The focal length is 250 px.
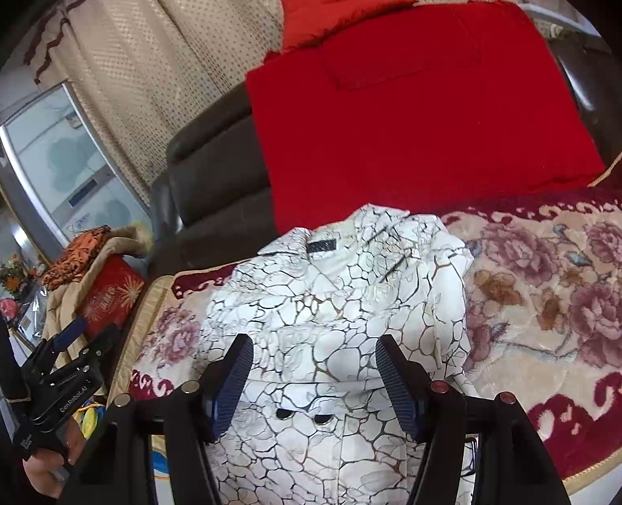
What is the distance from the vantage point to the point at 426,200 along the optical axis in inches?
17.86

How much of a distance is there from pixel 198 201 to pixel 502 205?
837 mm

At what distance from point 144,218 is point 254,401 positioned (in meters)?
1.225

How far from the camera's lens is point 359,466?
0.178 m

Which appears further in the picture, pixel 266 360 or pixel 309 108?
pixel 309 108

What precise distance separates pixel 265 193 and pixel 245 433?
1.790ft

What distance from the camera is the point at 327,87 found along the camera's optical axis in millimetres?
514

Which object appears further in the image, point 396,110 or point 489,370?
point 396,110

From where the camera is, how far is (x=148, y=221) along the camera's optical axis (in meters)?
1.081

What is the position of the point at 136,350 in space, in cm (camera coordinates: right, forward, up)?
(-49.1, 53.3, -26.4)

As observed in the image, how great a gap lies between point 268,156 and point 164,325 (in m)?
0.505

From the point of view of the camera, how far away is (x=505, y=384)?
0.144 metres

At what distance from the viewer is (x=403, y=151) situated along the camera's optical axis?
0.461 metres

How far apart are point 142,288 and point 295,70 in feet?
2.828

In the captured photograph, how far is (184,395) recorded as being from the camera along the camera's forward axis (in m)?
0.066

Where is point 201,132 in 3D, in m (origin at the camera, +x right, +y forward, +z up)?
(-0.362, 0.710, 0.408)

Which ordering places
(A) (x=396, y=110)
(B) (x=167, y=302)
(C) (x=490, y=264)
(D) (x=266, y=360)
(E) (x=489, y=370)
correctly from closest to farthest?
(E) (x=489, y=370) → (C) (x=490, y=264) → (D) (x=266, y=360) → (A) (x=396, y=110) → (B) (x=167, y=302)

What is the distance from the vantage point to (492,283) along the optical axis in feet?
0.733

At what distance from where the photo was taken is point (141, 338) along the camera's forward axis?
0.570 metres

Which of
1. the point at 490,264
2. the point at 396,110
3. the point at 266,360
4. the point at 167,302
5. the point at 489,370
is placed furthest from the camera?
the point at 167,302

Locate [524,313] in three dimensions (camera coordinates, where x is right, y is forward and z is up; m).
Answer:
(0.221, 0.181, -0.058)

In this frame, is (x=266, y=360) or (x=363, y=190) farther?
(x=363, y=190)

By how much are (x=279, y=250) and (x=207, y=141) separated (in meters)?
0.486
